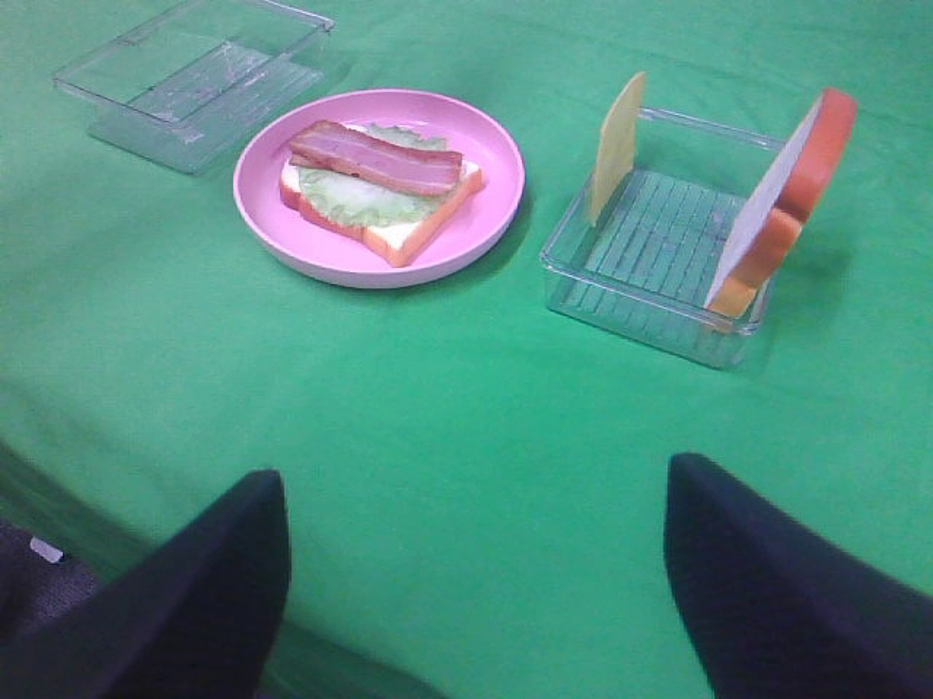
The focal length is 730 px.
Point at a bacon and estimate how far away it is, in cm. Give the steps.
Pixel: (328, 146)
Edges: (291, 138), (458, 179)
Span in pixels = sqrt((458 - 291)^2 + (179 - 138)^2) = 172 px
Real span ≈ 12.8 cm
Distance = focal length * real span / span in pixels = 730 * 12.8 / 172 = 54.3 cm
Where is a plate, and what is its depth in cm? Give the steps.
Pixel: (325, 255)
Edges: (233, 188), (522, 188)
Span in pixels = 522 - 233 = 289 px
Real span ≈ 20.1 cm
Distance = focal length * real span / span in pixels = 730 * 20.1 / 289 = 50.8 cm
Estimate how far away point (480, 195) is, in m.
0.542
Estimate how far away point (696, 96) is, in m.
0.640
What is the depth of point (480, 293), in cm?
48.1
